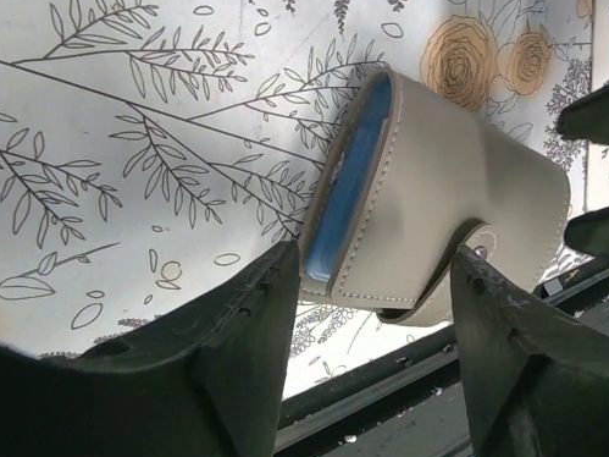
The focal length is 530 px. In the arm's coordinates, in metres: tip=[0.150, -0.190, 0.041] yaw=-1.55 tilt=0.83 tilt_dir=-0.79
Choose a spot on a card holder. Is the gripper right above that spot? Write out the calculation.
Card holder: pixel (432, 186)
Spot straight below the gripper: (351, 240)
Offset right in the picture ≈ 0.029 m
Offset up in the picture ≈ 0.011 m
Picture right, in the arm's axes = (cos(yaw), sin(yaw)) = (cos(-1.55), sin(-1.55)) = (0.021, -1.000)
Picture up, in the arm's axes = (-sin(yaw), cos(yaw)) = (1.000, 0.021)
Move = offset right · picture right + offset up · picture up = 0.029 · (0.021, -1.000) + 0.011 · (1.000, 0.021) = (0.012, -0.029) m
New position = tip + move = (0.150, -0.190) + (0.012, -0.029) = (0.162, -0.219) m
Length of the move = √(0.012² + (-0.029)²) = 0.031 m
Lined up (within 0.02 m)? 0.031 ≥ 0.02, so no
